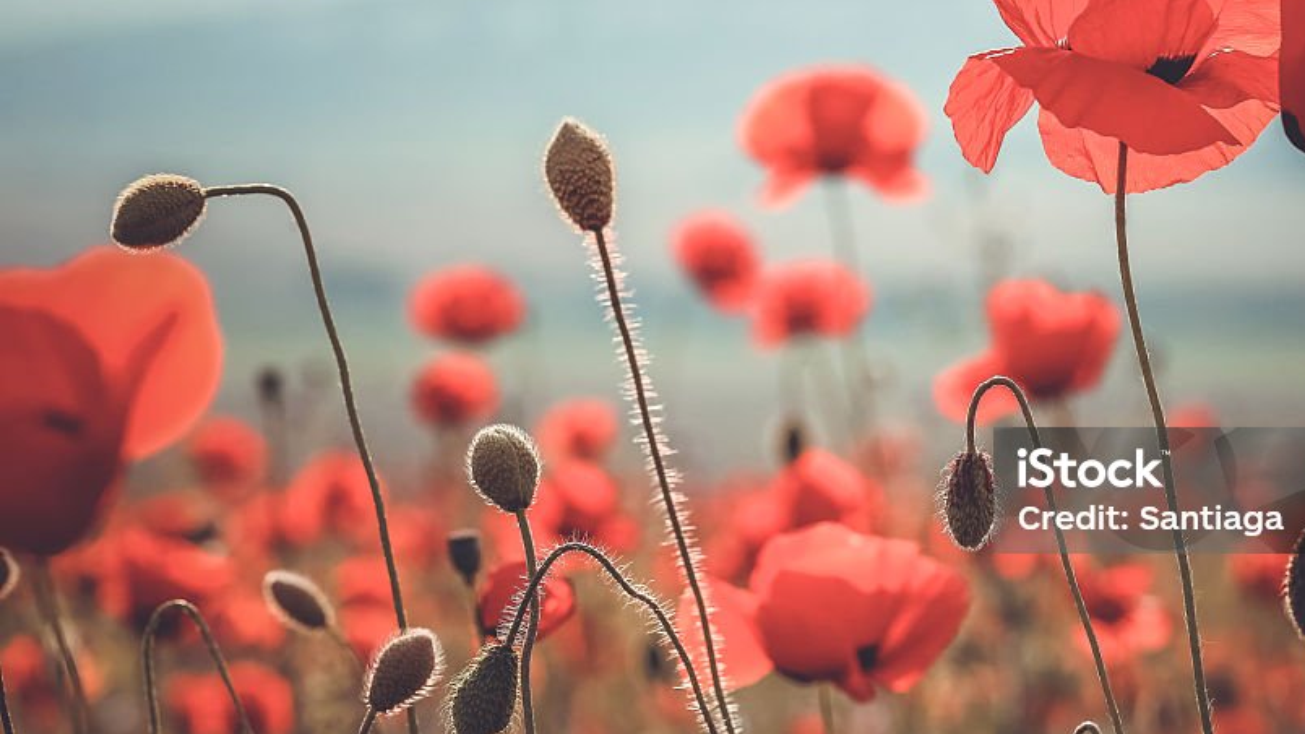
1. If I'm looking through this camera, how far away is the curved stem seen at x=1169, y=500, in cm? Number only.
40.3
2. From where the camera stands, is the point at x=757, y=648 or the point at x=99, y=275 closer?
point at x=99, y=275
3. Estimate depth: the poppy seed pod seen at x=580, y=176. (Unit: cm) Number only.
44.2
